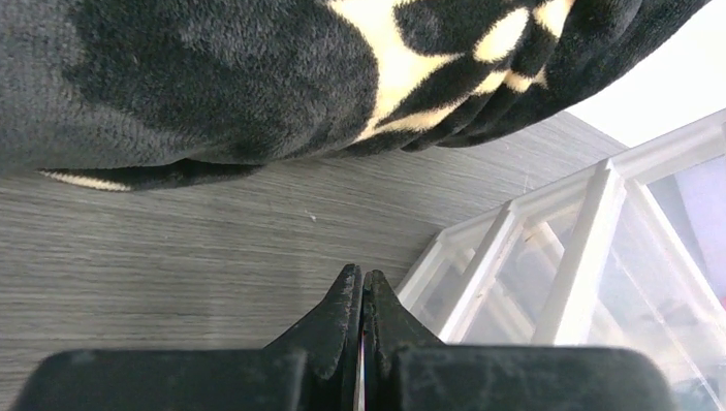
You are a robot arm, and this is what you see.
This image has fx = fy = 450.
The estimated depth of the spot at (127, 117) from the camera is 0.13 meters.
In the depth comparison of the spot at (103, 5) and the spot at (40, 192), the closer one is the spot at (103, 5).
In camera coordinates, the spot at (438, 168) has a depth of 0.39 meters.
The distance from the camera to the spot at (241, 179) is 0.26 meters.
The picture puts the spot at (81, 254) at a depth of 0.20 meters.
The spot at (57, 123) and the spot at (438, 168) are 0.30 meters apart.
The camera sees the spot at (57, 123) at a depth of 0.12 meters.
